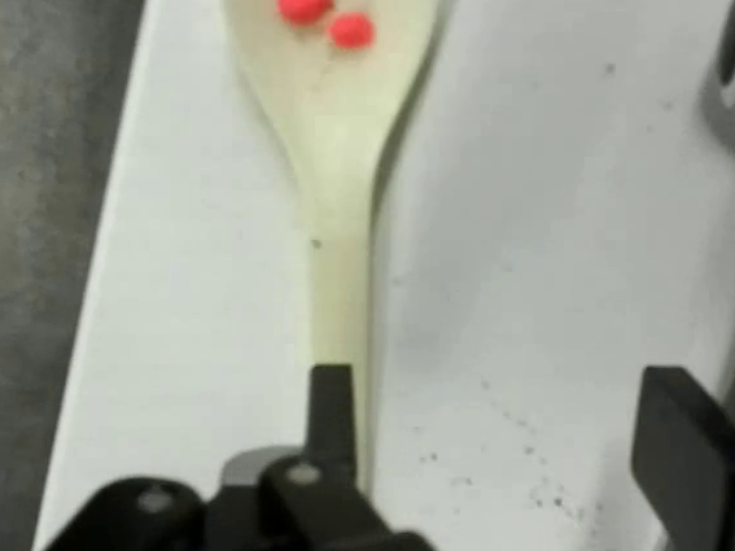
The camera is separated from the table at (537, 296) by 19.4 cm.
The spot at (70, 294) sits 107.5 cm from the camera.
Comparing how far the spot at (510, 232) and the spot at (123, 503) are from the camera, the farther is the spot at (510, 232).
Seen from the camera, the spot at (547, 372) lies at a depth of 20.1 cm.
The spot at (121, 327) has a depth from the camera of 18.5 cm.
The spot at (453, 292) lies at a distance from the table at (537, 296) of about 1.8 cm.
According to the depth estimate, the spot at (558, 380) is 20.2 cm from the camera.
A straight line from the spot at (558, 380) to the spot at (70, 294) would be 95.2 cm long.
